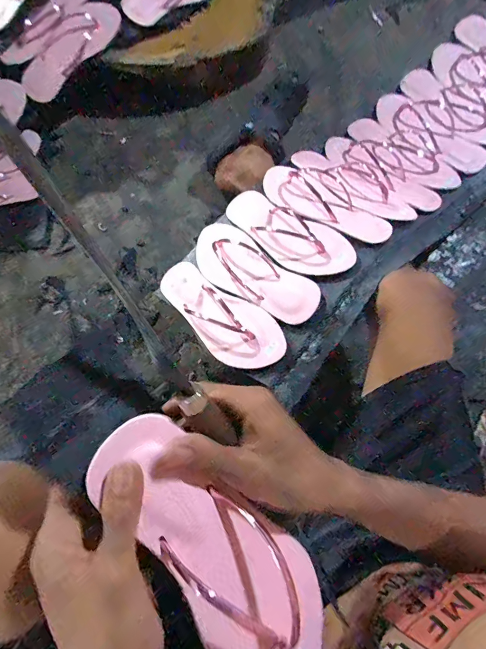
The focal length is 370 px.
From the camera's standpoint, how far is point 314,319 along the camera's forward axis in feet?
1.712

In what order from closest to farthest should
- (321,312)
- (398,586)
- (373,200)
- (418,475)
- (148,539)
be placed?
(148,539), (398,586), (418,475), (321,312), (373,200)

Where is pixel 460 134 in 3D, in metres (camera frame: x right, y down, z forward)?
(0.432, -0.377, 0.727)

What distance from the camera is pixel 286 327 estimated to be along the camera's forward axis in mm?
527

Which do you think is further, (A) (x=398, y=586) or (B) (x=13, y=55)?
(B) (x=13, y=55)

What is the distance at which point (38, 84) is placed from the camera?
0.734 meters

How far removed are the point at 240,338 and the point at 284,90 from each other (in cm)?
49.8

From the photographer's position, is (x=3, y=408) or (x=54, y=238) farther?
(x=54, y=238)

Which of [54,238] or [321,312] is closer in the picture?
[321,312]

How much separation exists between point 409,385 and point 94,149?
2.462 ft

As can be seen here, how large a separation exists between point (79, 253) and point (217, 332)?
0.374 m

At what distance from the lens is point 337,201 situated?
0.609m

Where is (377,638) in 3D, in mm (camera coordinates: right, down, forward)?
(103, 240, 280)

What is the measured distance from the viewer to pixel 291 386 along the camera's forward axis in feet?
1.677

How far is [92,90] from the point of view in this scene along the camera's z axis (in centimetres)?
75.2

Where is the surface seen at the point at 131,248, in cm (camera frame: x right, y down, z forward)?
(-22.3, -15.2, 72.9)

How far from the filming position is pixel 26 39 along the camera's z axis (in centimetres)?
70.9

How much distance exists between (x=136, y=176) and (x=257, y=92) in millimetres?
289

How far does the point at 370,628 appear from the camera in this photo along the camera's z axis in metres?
0.297

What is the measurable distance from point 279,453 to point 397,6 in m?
1.020

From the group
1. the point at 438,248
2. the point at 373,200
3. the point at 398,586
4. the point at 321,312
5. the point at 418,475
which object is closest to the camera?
the point at 398,586

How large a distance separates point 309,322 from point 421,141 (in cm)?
46.1

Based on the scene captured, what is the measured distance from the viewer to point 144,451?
24.7 centimetres
